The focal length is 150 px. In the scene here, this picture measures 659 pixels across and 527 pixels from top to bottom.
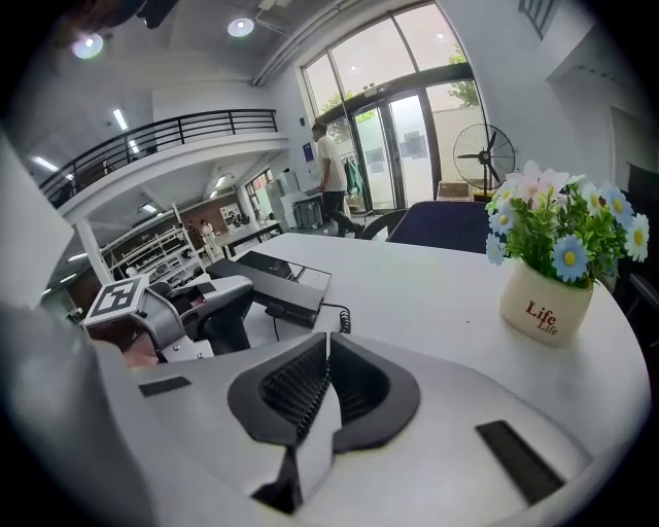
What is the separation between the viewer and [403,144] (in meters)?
2.374

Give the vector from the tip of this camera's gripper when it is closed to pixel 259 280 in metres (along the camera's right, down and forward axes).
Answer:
(-0.100, -0.020, 0.120)

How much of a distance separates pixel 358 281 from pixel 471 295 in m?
0.191

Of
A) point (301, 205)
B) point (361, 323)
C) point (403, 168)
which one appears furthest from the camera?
point (301, 205)

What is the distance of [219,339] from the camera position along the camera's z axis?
144mm

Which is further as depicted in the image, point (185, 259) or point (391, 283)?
point (185, 259)

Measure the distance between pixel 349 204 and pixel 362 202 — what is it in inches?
17.57

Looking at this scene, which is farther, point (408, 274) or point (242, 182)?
point (242, 182)

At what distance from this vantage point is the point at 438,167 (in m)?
2.178

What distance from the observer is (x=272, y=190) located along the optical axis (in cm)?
448.5

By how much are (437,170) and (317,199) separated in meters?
2.708

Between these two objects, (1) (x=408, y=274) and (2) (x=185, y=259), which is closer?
(1) (x=408, y=274)

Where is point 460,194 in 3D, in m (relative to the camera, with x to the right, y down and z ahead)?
(1.979, -0.982, 1.847)

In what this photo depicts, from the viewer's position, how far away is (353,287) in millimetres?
280

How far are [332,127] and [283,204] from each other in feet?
8.033

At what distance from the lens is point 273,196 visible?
459.7cm

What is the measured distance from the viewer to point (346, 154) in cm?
316.7

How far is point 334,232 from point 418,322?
3.014m

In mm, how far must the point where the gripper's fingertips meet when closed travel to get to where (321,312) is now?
139

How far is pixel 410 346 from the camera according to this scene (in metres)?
0.155

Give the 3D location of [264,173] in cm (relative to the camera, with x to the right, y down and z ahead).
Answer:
(-238.9, -311.6, 502.5)

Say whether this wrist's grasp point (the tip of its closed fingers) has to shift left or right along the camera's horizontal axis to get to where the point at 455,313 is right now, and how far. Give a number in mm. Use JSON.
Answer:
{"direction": "right", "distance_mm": 176}

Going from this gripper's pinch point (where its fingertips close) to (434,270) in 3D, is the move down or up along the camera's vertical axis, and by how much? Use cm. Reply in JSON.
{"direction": "up", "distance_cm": 3.2}

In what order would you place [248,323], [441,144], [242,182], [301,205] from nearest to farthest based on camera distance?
[248,323]
[441,144]
[301,205]
[242,182]

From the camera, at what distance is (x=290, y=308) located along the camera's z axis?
209mm

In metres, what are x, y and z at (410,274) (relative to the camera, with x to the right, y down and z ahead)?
(0.151, 0.029, 0.272)

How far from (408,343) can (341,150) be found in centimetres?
403.6
